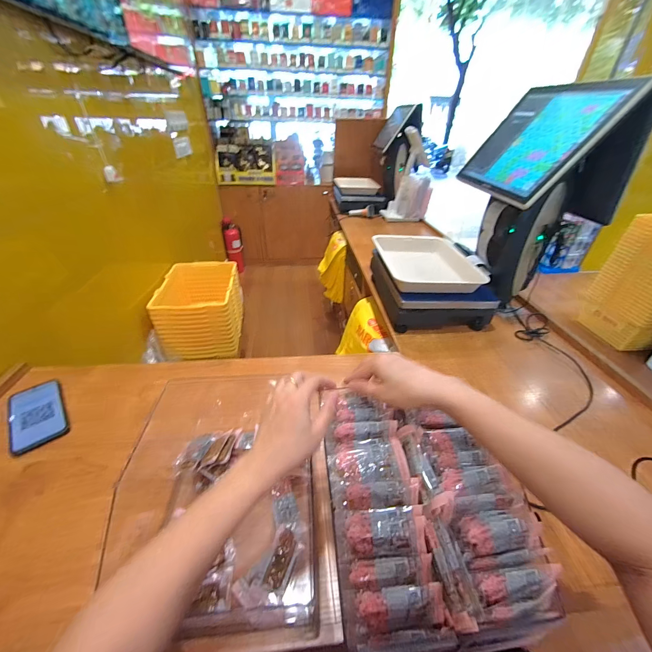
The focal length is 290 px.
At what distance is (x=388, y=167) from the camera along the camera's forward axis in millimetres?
1777

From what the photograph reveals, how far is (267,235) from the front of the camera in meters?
2.635

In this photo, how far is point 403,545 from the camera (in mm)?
282

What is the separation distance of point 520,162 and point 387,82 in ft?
7.113

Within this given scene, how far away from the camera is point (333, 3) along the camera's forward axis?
1.858 m

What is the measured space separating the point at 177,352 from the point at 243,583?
1.085 metres

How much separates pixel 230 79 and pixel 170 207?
99.7 cm

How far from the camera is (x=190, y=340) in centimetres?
129.4

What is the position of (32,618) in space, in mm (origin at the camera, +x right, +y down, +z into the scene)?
(-368, 366, 361)

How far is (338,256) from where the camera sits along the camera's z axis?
1.549m

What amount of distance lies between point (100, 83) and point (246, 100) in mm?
931

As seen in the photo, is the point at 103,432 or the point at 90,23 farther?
the point at 90,23

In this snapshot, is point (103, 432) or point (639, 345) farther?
point (639, 345)

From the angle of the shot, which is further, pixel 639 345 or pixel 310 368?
pixel 639 345

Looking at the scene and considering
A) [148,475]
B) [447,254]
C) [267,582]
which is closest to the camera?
[267,582]

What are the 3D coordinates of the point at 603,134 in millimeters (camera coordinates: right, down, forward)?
(534, -369, 555)

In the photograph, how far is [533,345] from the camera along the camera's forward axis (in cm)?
78.1

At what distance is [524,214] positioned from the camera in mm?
743

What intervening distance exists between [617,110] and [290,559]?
94.0 centimetres

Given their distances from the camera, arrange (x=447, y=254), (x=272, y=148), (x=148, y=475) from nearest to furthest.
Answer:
1. (x=148, y=475)
2. (x=447, y=254)
3. (x=272, y=148)

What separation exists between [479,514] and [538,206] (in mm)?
746

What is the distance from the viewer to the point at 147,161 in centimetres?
207.4

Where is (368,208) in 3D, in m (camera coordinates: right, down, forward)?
(0.247, -0.689, 1.691)
